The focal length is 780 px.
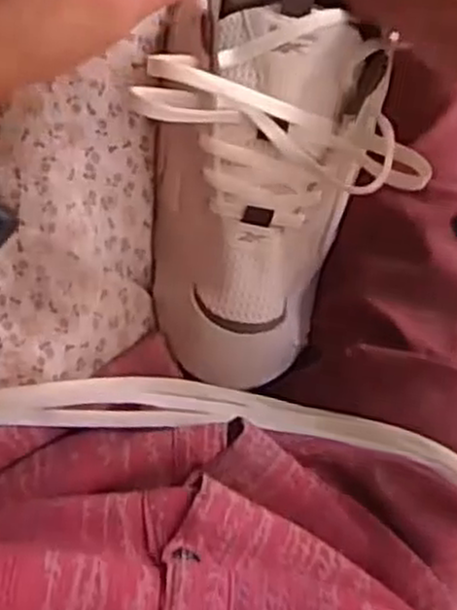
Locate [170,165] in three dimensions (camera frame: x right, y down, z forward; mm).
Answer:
(-33, -77, 433)

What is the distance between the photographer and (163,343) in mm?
438

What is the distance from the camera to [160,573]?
0.879ft

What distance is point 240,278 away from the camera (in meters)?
0.418

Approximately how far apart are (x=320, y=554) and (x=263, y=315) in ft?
0.462

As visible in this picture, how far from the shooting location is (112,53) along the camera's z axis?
0.409 metres

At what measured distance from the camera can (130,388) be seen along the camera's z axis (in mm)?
399

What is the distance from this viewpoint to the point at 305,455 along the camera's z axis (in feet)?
1.288

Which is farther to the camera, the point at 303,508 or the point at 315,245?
the point at 315,245

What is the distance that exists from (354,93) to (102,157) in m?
0.135

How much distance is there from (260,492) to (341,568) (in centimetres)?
5.8

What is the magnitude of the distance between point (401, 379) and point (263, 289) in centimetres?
8.9

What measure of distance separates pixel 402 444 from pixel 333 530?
73mm

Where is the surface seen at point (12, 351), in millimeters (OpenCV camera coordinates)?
(-110, 24, 387)

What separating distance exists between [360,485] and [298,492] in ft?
0.135

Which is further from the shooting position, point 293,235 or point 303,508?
point 293,235

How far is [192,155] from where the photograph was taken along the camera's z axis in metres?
0.413

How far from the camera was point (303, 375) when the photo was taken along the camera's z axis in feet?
1.464

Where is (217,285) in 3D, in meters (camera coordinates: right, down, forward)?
(-0.006, -0.010, 0.420)

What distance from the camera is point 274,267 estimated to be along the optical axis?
42.5cm
